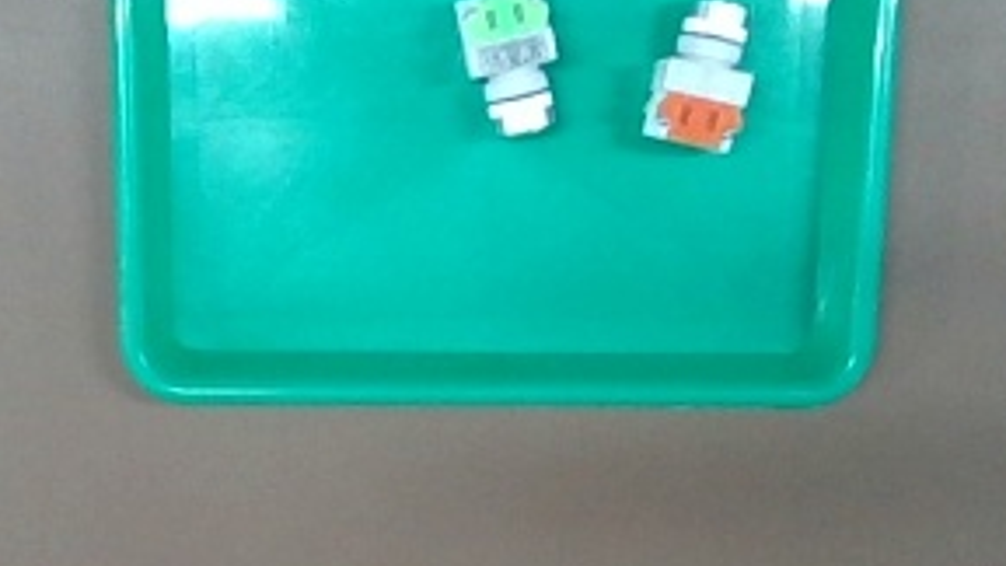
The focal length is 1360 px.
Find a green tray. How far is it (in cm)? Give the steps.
Pixel: (337, 235)
Edge pixels: (117, 108), (888, 108)
Size in pixels = 888 - 117 = 771 px
True size ≈ 33.6 cm
Distance from the camera = focal length × true size / size in pixels = 1360 × 33.6 / 771 = 59.3 cm
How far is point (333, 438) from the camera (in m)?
0.64
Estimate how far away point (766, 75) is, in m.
0.60
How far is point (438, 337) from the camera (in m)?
0.63
